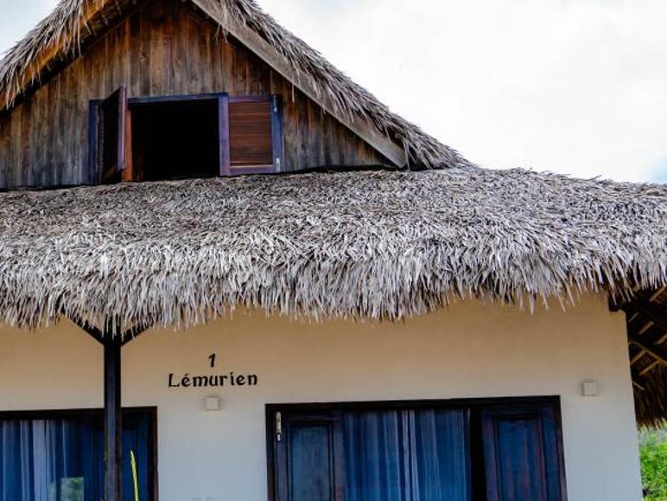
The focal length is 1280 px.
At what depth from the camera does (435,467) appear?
8.53 meters

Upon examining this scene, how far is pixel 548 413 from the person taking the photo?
8533 millimetres

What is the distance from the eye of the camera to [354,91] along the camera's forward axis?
9.32m

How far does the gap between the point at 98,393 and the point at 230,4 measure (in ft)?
9.74

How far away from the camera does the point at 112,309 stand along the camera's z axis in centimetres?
719

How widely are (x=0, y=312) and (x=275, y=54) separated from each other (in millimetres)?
3180

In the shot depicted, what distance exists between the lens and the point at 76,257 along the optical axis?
7.41 meters

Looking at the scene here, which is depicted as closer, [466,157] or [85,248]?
[85,248]

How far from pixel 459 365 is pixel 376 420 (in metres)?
0.65

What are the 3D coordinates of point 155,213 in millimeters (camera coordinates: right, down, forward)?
(-1152, -245, 8288)

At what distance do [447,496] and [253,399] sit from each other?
4.61ft

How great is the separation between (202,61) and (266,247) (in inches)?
101

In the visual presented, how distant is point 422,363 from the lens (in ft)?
28.3

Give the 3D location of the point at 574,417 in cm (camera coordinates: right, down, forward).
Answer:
(153, 108, 854)

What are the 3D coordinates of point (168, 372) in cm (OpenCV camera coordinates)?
(-111, 82, 859)

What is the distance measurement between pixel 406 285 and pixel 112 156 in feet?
10.00

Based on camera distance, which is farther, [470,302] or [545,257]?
[470,302]

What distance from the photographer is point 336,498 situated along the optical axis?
332 inches

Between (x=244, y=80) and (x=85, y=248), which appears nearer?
(x=85, y=248)

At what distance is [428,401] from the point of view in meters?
8.58

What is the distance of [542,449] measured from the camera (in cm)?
848
